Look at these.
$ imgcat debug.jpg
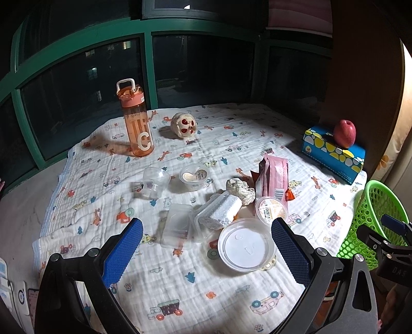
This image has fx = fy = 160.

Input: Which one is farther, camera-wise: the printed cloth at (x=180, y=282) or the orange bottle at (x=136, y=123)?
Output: orange bottle
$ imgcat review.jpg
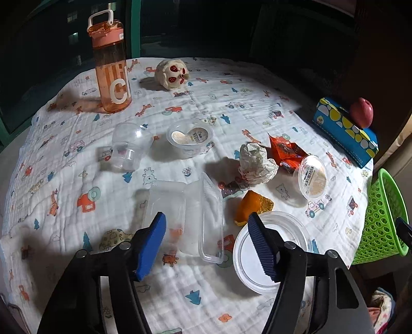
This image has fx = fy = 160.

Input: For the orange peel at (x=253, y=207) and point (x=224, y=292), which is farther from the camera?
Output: orange peel at (x=253, y=207)
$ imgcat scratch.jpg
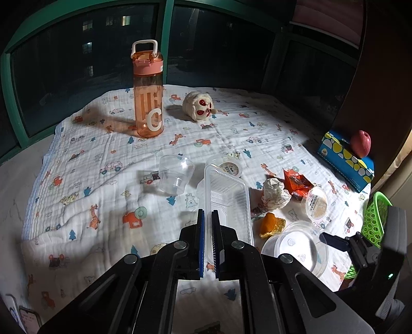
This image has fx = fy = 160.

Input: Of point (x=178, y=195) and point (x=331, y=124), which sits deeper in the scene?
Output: point (x=331, y=124)
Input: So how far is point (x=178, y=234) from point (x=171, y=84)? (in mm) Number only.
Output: 558
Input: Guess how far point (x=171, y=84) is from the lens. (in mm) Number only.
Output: 545
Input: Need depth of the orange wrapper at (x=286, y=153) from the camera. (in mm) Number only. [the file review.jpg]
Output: 234
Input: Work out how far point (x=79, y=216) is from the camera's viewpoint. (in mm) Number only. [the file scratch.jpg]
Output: 206
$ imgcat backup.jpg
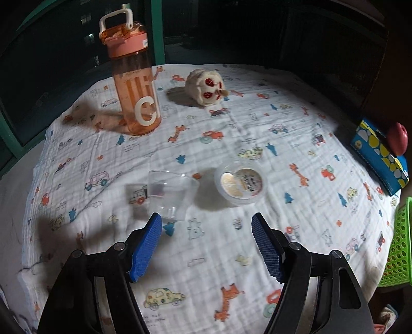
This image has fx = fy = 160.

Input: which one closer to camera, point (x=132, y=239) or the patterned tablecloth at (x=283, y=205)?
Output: point (x=132, y=239)
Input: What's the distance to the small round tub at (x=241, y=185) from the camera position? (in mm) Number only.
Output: 203
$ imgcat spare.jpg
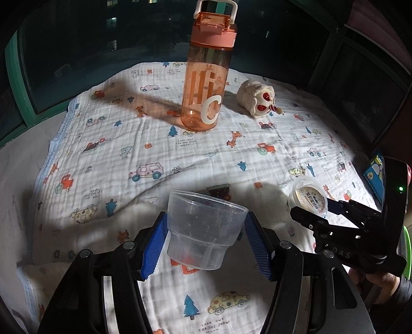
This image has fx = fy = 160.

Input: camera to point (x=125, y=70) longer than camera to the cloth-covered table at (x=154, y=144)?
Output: Yes
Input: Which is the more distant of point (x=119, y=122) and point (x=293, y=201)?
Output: point (x=119, y=122)
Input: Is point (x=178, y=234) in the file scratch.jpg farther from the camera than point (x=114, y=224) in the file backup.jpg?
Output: Yes
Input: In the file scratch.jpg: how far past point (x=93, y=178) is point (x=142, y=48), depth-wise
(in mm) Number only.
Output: 110
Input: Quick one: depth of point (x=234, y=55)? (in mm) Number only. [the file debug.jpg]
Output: 641
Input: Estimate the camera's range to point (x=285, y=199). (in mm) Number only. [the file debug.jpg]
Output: 298
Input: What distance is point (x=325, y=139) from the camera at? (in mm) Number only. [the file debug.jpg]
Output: 378
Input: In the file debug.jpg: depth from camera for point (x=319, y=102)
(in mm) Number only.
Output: 545
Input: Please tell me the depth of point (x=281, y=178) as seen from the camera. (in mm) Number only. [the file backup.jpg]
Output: 234
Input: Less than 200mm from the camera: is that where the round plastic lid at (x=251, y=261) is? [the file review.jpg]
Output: Yes
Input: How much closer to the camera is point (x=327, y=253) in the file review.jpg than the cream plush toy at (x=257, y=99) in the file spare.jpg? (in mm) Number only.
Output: 245
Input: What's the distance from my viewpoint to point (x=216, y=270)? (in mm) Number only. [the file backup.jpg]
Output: 160
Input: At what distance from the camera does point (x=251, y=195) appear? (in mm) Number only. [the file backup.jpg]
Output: 182
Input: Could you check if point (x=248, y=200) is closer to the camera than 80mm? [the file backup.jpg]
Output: No
